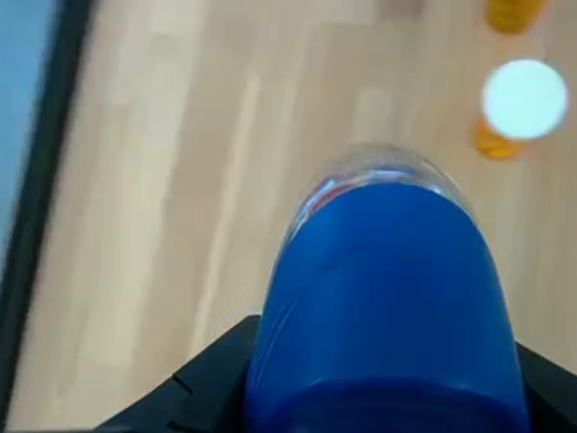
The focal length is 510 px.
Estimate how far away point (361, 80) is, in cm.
40.9
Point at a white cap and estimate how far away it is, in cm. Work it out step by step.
Pixel: (524, 96)
Edge pixels: (482, 99), (566, 99)
Apparent size = 566 - 482 = 84 px
Physical size: about 4.7 cm
Depth = focal length * physical size / apparent size = 510 * 4.7 / 84 = 28.5 cm
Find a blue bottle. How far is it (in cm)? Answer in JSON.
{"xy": [388, 418], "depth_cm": 5.9}
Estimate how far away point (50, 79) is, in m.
0.425
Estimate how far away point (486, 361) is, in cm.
6.2
